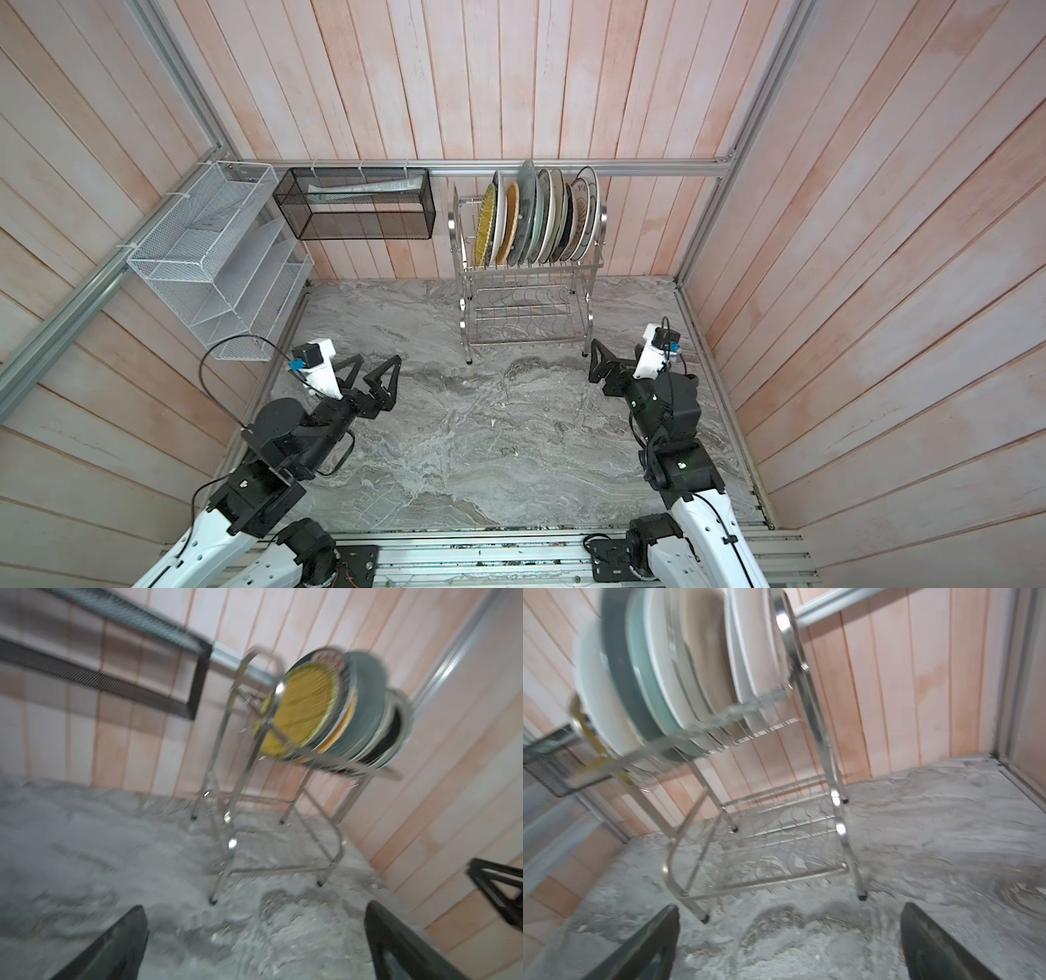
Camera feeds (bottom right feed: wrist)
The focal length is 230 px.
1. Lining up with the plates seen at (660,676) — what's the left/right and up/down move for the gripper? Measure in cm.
left 13.7 / up 8.0
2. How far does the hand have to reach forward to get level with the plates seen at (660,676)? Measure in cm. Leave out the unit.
19.3
